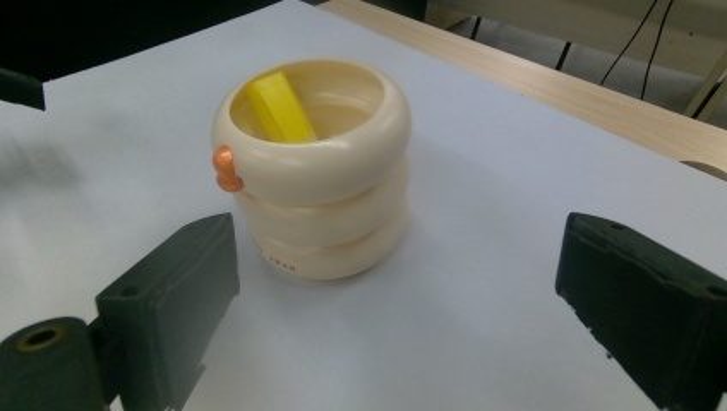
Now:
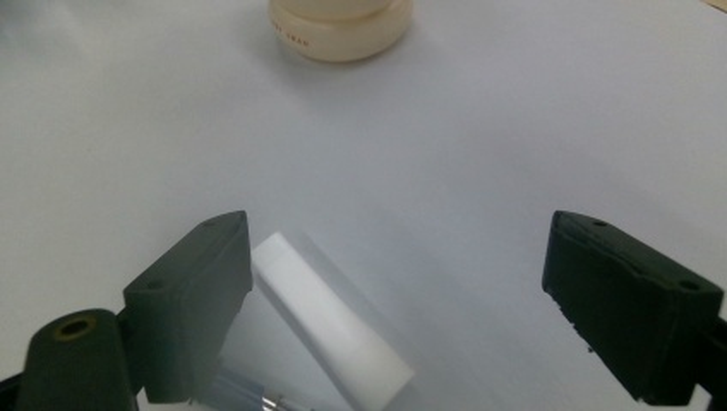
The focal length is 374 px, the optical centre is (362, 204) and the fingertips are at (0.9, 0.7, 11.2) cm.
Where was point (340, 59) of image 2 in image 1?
[335, 277]
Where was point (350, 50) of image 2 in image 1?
[346, 269]
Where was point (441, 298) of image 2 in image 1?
out of view
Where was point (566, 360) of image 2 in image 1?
out of view
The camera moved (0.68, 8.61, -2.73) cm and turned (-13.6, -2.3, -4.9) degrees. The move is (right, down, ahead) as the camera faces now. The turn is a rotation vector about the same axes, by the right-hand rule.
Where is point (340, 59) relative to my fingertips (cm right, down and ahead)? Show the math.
Match in image 1: (335, 277)
Lens distortion: small
With the camera's turn undone = (335, 277) rotated by (13.6, 2.3, 4.9) degrees = (348, 185)
Shift in y = 185 - 59 = 126 px
Pixels from centre = 185 - 204 = -19 px
Depth = (focal length · move down - pixels from centre · move ahead) / shift = (374 · 8.61 - (-19) · (-2.73)) / 126 = (3220.14 - 51.87) / 126 = 3168.27 / 126 = 25.1 cm
Right of the camera = (x - centre x) · depth / focal length = (340 - 362) · 25.1 / 374 = -1.5 cm
Down from the camera = (y - centre y) · depth / focal length = (59 - 204) · 25.1 / 374 = -9.7 cm
Offset = (right, down, depth) - fingertips = (-1.5, -9.7, 25.1) - (0.9, 0.7, 11.2) = (-2.4, -10.4, 13.9) cm
Between the fingers? no
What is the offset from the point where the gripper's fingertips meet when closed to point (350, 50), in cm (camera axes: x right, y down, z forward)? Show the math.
Match in image 1: (346, 269)
Lens distortion: small
With the camera's turn undone = (346, 269) rotated by (13.6, 2.3, 4.9) degrees = (360, 179)
Shift in y = 179 - 50 = 129 px
Pixels from centre = 179 - 204 = -25 px
Depth = (focal length · move down - pixels from centre · move ahead) / shift = (374 · 8.61 - (-25) · (-2.73)) / 129 = (3220.14 - 68.25) / 129 = 3151.89 / 129 = 24.4 cm
Right of the camera = (x - centre x) · depth / focal length = (350 - 362) · 24.4 / 374 = -0.8 cm
Down from the camera = (y - centre y) · depth / focal length = (50 - 204) · 24.4 / 374 = -10.0 cm
Offset = (right, down, depth) - fingertips = (-0.8, -10.0, 24.4) - (0.9, 0.7, 11.2) = (-1.7, -10.7, 13.2) cm
Between the fingers? no
